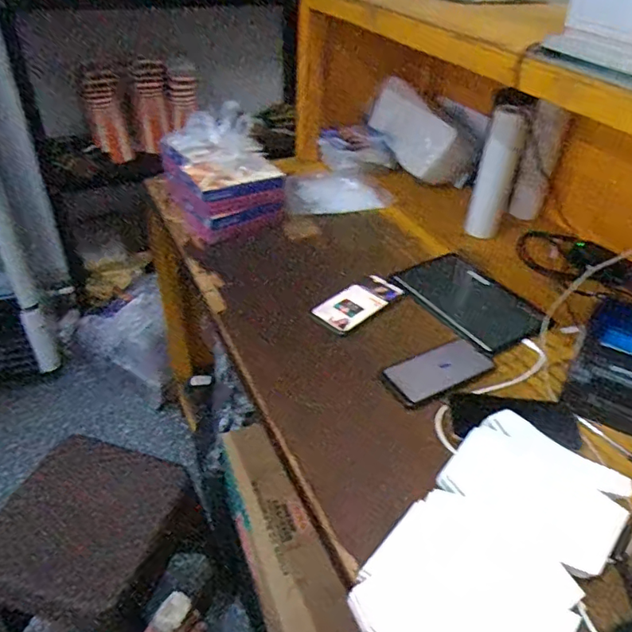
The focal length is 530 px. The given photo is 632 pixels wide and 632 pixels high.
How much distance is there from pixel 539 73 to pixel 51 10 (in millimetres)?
1040

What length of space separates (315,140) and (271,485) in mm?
797

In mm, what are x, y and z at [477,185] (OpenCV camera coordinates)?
(319, -257, 1041)

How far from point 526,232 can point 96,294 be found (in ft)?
4.768

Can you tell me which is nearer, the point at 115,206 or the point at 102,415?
the point at 102,415

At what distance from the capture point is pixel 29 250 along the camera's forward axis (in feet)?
5.047

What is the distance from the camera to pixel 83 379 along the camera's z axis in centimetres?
166.5

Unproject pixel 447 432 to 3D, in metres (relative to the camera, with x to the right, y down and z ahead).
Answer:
(0.171, 0.151, 0.685)

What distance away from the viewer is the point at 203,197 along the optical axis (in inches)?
37.87

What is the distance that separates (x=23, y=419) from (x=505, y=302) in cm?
146.4

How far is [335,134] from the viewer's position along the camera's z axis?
1.299 metres

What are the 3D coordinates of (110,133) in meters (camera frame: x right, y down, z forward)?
(-0.647, -0.574, 1.659)

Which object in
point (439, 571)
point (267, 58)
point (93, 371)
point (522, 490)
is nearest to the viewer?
point (439, 571)

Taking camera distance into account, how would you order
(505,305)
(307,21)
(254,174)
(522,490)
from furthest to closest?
(307,21)
(254,174)
(505,305)
(522,490)

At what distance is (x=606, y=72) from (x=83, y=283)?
71.39 inches

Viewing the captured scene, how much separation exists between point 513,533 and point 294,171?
0.902 metres

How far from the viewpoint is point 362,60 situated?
1.260 metres

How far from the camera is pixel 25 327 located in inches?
60.96

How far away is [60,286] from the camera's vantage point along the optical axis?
1836 millimetres

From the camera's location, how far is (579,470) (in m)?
0.630

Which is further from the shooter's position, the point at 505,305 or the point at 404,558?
the point at 505,305

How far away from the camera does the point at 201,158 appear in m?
1.031

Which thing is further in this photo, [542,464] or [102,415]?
[102,415]
